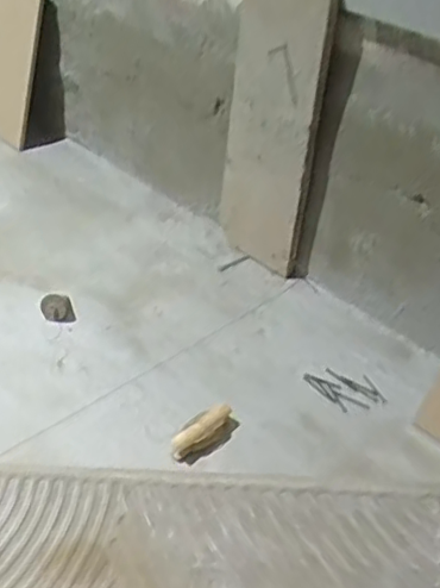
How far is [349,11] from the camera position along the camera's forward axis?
3.007 ft

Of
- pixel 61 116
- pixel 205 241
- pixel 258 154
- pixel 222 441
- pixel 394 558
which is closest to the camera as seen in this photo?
pixel 394 558

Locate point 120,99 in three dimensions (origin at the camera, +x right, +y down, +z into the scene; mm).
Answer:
(-173, -336, 1264)

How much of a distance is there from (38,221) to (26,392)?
39.9 centimetres

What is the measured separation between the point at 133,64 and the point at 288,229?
0.390 m

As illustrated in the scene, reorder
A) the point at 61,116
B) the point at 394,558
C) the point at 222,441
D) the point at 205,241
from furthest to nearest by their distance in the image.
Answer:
the point at 61,116 → the point at 205,241 → the point at 222,441 → the point at 394,558

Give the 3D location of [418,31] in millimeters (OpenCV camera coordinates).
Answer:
(228, -301, 869)

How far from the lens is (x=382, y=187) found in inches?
37.49

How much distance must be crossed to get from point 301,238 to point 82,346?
14.25 inches

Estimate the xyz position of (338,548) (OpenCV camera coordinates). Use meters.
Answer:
(0.059, 0.127, 0.353)

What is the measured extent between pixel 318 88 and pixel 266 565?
2.356 ft

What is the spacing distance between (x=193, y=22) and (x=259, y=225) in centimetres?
31.0

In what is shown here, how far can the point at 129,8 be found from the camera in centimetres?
115.9

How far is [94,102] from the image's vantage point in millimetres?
1306

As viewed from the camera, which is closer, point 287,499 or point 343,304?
point 287,499

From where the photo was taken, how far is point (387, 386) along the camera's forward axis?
0.949 m

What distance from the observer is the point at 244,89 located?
101.3 cm

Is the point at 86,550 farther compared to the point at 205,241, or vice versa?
the point at 205,241

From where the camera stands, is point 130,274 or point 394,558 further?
point 130,274

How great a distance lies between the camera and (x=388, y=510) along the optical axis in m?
0.359

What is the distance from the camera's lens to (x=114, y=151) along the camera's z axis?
52.26 inches

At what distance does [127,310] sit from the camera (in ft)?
3.376

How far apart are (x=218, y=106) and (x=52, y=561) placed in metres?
0.844
